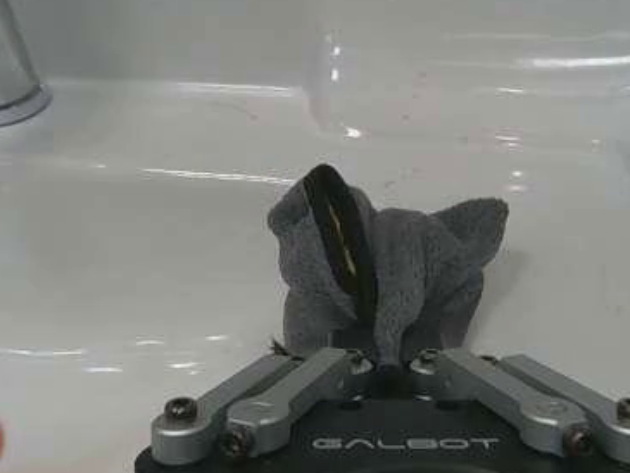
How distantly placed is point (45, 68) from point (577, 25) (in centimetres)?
31.8

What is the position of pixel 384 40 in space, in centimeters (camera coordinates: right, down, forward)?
(3.8, -11.0, 36.8)

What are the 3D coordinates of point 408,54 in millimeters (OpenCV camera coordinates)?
(52, -101, 365)

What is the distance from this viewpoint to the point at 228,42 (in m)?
0.39

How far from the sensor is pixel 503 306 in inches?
9.88

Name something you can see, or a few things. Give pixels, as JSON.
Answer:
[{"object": "towel", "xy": [384, 263]}]

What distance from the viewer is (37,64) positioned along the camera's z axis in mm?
423

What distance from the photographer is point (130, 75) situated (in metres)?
0.41

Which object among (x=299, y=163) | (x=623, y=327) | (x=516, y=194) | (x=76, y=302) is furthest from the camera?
(x=76, y=302)

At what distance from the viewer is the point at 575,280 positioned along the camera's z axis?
257 mm

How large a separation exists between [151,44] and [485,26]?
0.647 ft

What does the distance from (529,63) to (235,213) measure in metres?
0.18

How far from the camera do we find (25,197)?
1.188ft

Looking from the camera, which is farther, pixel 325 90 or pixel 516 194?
pixel 325 90

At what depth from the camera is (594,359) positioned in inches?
8.87

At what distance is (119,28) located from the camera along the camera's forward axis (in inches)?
15.80

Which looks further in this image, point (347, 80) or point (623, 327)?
point (347, 80)

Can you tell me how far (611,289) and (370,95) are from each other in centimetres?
17.1
